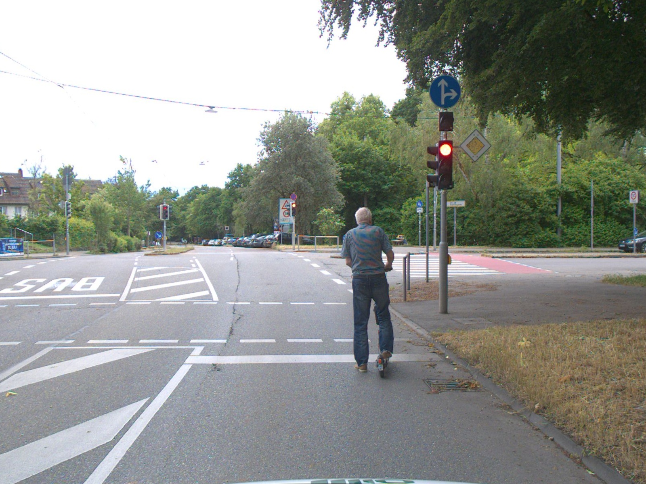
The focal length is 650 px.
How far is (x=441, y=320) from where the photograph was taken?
11174 mm

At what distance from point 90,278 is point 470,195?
30.7 metres

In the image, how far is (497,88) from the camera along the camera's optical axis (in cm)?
1349

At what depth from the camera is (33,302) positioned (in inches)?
564

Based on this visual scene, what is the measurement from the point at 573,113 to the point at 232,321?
11270mm

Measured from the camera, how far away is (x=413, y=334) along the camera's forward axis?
10108 millimetres

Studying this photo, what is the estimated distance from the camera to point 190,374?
23.5 ft

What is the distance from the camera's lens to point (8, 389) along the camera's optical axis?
21.0ft

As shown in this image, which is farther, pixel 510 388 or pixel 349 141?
pixel 349 141

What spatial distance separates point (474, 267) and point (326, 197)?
27983mm

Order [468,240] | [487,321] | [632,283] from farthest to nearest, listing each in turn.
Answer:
[468,240], [632,283], [487,321]

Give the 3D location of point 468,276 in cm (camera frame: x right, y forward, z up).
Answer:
(487, 2175, -111)

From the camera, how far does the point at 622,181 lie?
143 feet

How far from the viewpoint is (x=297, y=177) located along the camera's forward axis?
50837mm

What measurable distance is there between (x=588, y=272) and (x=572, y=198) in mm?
23400

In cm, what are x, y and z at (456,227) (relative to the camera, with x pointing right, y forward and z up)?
(888, 4328, 93)

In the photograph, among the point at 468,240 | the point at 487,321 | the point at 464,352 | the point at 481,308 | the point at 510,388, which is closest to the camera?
the point at 510,388

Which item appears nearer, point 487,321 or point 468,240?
point 487,321

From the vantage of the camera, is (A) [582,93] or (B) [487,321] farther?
(A) [582,93]

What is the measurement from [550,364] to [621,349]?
32.3 inches

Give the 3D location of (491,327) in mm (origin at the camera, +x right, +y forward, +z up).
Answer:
(2389, 9191, -1155)

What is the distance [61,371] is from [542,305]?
358 inches

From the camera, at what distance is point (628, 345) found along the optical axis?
689cm
